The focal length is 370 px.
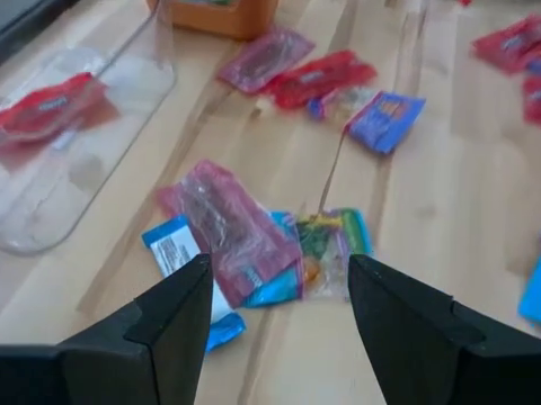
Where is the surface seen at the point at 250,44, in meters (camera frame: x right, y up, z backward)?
(-0.022, 0.170, -0.392)

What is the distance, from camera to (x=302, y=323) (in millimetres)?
229

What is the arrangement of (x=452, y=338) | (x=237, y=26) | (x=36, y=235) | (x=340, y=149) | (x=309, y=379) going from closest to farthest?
(x=452, y=338)
(x=309, y=379)
(x=36, y=235)
(x=340, y=149)
(x=237, y=26)

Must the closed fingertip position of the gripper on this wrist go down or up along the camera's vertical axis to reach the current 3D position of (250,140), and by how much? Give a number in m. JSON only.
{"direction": "up", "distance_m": 0.074}

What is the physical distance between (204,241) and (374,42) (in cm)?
30.3

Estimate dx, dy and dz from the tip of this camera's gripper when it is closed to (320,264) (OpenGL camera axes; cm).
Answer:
(3.0, -2.2, -13.6)

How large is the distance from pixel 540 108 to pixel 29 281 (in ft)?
1.476

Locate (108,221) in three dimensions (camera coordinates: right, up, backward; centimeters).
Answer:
(-12.1, -1.4, -26.4)

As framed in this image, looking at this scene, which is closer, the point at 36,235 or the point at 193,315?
the point at 193,315

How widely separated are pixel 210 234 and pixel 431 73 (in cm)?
28.6

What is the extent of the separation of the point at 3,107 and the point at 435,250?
393 mm

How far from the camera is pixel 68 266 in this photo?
0.242 meters

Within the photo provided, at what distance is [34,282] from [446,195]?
0.308m

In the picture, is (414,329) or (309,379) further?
(309,379)

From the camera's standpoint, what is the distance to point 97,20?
0.417 meters

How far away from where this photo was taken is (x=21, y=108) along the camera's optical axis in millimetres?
313

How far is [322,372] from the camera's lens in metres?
0.213

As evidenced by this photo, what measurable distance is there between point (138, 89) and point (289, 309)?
256mm

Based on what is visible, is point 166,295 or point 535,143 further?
point 535,143

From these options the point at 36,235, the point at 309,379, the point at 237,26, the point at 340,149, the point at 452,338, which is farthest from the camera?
the point at 237,26

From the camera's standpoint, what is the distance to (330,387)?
0.687 feet

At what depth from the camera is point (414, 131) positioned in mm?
332

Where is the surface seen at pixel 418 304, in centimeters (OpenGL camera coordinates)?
(3.0, -2.1, -7.5)

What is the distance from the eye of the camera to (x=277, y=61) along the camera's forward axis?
1.235ft

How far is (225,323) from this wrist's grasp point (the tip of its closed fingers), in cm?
12.0

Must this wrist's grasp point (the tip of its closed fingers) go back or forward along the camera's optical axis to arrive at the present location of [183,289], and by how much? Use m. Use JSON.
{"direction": "back", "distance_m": 0.032}

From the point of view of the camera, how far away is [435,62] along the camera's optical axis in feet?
1.288
